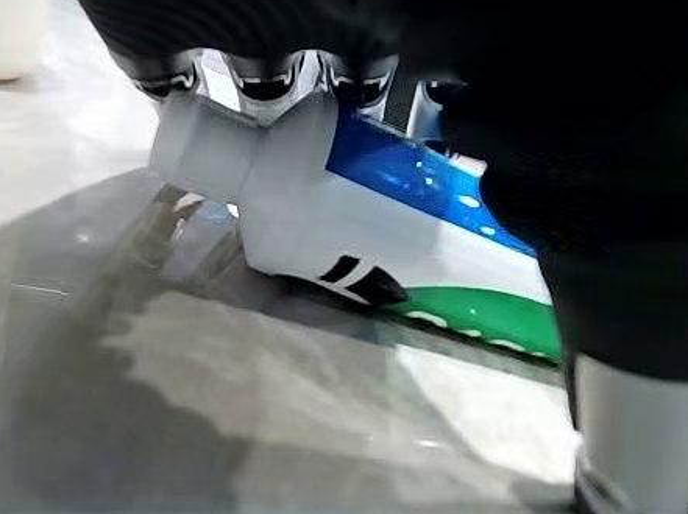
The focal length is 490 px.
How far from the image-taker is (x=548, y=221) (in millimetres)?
66

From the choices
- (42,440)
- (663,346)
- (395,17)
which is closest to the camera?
(395,17)

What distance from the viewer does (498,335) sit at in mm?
161

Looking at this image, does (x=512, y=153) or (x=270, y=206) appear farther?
(x=270, y=206)

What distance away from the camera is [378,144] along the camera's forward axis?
0.139 m

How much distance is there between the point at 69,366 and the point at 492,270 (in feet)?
0.393

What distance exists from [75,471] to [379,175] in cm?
10.5

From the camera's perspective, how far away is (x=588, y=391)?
0.341 ft

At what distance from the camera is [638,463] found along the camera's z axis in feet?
0.340

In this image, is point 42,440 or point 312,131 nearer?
point 42,440

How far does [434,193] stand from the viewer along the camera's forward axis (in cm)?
14.4

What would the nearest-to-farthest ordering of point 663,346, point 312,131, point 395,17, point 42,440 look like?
1. point 395,17
2. point 663,346
3. point 42,440
4. point 312,131

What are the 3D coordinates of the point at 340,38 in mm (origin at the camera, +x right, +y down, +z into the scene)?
(-1, -35, 77)

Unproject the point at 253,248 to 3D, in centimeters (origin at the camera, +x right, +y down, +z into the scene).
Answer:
(-2.9, -0.3, 14.8)

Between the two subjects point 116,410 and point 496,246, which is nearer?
point 116,410

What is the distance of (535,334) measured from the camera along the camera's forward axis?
162 millimetres

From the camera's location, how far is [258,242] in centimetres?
14.8

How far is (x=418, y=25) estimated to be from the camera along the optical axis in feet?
0.165

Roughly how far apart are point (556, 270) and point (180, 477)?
0.091 metres

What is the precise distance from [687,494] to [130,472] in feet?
0.383

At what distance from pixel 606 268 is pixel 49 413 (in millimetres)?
114

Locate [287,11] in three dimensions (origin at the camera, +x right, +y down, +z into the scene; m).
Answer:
(-0.008, -0.035, 0.068)
